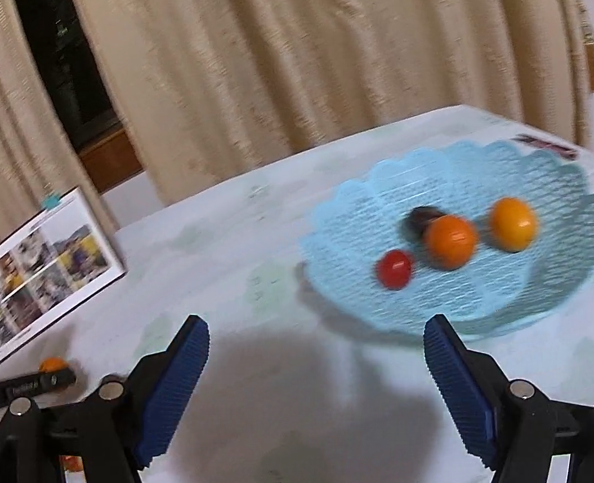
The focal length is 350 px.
> Estimate, in the real 3D scene, the distance from the spot at pixel (316, 173) to the spot at pixel (379, 265). Round it. Reply in plain English.
The distance of the spot at pixel (316, 173) from the spot at pixel (379, 265) is about 26 centimeters.
> i need the depth for the spot at pixel (379, 265)
Round it. Reply in plain English.
The spot at pixel (379, 265) lies at roughly 25 centimeters from the camera.
> How far does the spot at pixel (353, 217) lie from the point of view of this shot? Round it. Reply in plain English.
In camera coordinates, the spot at pixel (353, 217) has a depth of 29 centimeters.
> Compare the depth of the spot at pixel (159, 325) and the spot at pixel (101, 420). Which is farther? Reply in plain English.
Between the spot at pixel (159, 325) and the spot at pixel (101, 420), the one lying at greater depth is the spot at pixel (159, 325).
> i need the depth for the spot at pixel (188, 420)
Round it. Reply in plain English.
The spot at pixel (188, 420) has a depth from the camera of 22 centimeters.
> which is nearer, the spot at pixel (316, 173) or the spot at pixel (224, 461)
Reply in plain English.
Of the spot at pixel (224, 461) and the spot at pixel (316, 173), the one nearer the lens is the spot at pixel (224, 461).
